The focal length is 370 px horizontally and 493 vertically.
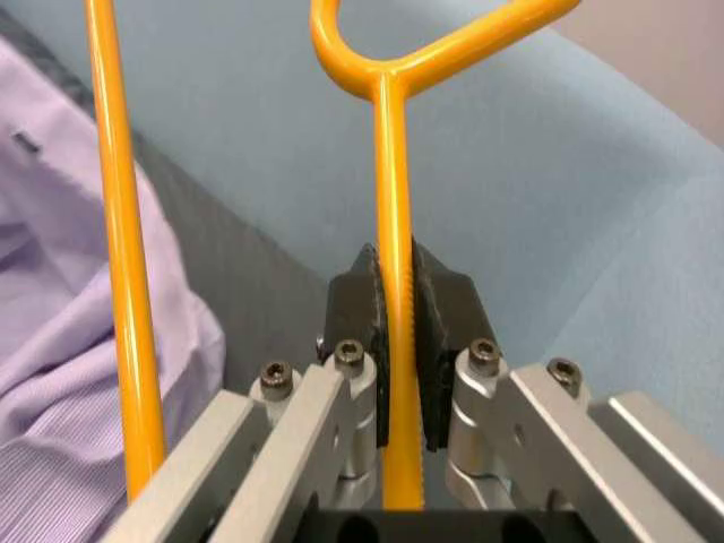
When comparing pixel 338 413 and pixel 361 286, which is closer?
pixel 338 413

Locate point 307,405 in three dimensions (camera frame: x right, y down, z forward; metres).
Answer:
(-0.010, 0.019, 0.071)

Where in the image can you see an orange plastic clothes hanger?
[390, 170]

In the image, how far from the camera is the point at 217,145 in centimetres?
61.8

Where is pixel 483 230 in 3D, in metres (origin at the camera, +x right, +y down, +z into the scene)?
(0.158, -0.041, 0.468)

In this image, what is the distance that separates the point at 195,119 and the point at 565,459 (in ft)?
2.23

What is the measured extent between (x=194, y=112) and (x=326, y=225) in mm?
278

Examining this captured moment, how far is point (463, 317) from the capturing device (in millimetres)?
99

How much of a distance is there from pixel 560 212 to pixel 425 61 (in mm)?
353

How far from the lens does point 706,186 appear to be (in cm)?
35.8

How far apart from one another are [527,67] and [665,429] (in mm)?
410

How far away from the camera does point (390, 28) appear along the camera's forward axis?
0.45m

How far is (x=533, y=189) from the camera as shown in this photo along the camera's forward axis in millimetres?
430

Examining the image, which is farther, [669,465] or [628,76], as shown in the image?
[628,76]

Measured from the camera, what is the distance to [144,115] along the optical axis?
0.67 m

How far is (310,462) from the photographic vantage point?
6.3cm

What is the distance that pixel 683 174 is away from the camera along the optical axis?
14.61 inches

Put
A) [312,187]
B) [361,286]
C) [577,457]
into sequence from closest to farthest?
1. [577,457]
2. [361,286]
3. [312,187]
